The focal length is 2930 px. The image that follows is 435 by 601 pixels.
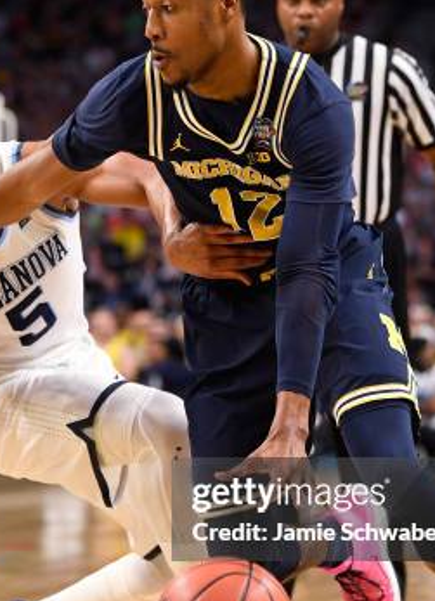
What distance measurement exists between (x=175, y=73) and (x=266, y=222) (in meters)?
0.62

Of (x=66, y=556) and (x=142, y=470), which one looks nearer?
(x=142, y=470)

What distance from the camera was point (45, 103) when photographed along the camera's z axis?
3863cm

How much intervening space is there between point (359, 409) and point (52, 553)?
709 centimetres

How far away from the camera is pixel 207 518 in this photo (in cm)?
756

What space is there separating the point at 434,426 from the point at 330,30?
975 centimetres

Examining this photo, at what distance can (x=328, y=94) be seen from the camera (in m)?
7.03

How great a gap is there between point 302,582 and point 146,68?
5819mm

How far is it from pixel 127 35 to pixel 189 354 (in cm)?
3347

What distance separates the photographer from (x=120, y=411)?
813cm

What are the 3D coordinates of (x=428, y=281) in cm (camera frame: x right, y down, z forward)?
(207, -19, 2870)

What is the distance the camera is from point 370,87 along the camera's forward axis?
32.5ft

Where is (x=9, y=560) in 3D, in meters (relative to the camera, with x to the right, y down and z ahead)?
(-0.97, 1.22, 13.69)

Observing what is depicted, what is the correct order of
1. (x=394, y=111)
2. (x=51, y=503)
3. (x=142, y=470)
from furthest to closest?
(x=51, y=503), (x=394, y=111), (x=142, y=470)

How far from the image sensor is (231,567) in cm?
693

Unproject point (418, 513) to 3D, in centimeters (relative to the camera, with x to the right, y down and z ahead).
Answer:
(48, 51, 694)

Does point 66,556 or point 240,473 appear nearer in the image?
point 240,473

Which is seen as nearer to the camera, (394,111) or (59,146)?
(59,146)

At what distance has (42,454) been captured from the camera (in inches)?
325

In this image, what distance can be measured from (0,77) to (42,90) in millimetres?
1108

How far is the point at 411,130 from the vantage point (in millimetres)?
9900

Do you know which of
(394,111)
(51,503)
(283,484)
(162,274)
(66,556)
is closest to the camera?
(283,484)

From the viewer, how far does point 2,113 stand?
70.2 feet
